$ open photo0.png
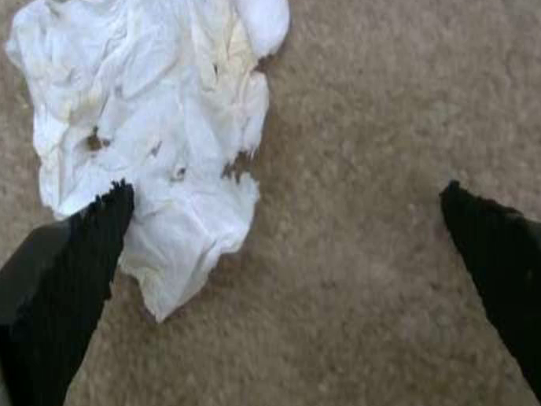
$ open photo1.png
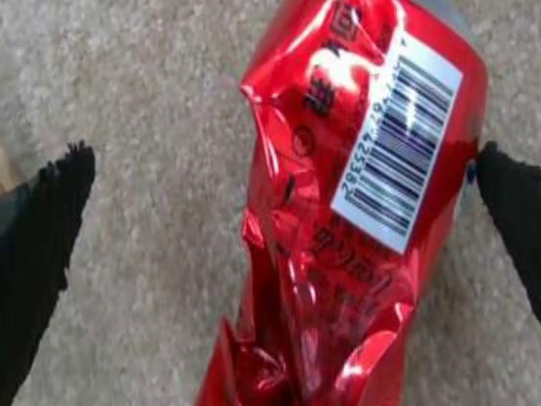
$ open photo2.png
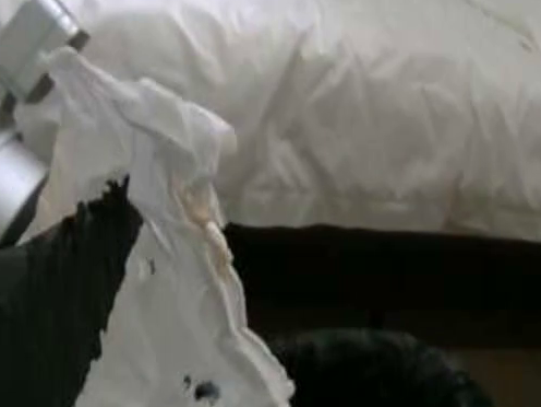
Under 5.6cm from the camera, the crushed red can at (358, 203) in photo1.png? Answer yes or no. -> no
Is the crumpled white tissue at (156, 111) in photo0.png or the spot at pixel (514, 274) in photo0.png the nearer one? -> the spot at pixel (514, 274) in photo0.png
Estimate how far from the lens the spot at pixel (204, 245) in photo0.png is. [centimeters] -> 11.4cm
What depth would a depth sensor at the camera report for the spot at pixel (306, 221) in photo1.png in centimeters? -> 12.0cm
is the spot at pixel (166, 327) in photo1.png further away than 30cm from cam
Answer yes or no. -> no
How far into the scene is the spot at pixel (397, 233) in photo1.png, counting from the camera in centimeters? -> 12.1cm
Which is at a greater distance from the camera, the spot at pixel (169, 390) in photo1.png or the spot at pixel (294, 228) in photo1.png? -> the spot at pixel (169, 390) in photo1.png
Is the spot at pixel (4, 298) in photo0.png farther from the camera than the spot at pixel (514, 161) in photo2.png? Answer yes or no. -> no
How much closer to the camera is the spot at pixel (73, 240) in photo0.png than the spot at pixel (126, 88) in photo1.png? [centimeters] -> 8.1cm
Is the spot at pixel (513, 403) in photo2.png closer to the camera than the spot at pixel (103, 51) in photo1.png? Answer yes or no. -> no
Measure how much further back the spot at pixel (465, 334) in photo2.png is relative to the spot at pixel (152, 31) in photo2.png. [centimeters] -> 49.7cm
